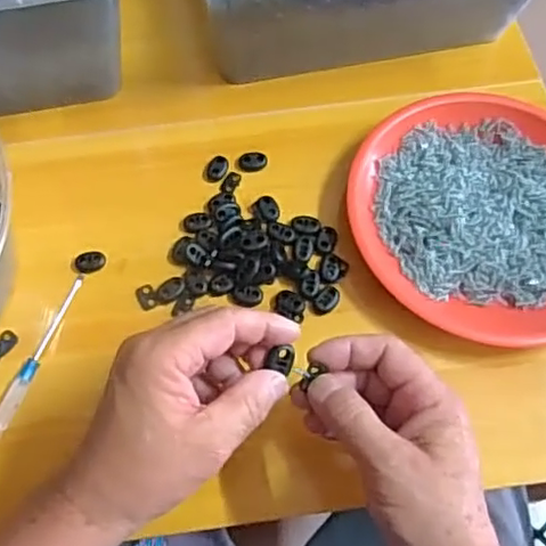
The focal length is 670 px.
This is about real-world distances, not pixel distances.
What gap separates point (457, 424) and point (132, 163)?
0.304 m

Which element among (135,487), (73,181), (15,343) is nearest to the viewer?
(135,487)

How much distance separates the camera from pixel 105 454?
0.325 meters

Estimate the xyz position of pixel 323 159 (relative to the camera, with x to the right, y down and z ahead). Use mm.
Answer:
(39, -89, 521)

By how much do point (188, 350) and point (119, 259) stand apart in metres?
0.169

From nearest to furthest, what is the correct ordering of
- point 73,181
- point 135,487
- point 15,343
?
point 135,487 < point 15,343 < point 73,181

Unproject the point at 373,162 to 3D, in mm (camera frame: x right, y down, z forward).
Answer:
(74, -83, 500)

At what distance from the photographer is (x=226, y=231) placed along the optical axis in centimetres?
48.4

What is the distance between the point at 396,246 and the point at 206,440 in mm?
220

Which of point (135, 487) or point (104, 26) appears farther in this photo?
point (104, 26)

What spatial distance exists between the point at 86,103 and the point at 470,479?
392 mm

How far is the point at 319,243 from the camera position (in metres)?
0.491

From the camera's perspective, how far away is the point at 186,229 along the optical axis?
490mm

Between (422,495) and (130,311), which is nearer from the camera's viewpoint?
(422,495)

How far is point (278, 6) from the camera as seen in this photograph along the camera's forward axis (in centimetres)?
46.8

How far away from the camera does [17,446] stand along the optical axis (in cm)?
43.1

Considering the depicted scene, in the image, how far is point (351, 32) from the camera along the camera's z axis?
0.513 meters

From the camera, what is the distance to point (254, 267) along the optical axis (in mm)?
472

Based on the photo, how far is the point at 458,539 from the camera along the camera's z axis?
33.7 centimetres

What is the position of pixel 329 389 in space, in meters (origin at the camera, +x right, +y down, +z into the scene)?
(0.030, 0.062, 0.376)

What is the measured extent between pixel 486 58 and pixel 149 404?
0.417m

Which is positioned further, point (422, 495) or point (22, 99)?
point (22, 99)

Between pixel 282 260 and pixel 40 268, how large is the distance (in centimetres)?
17.6
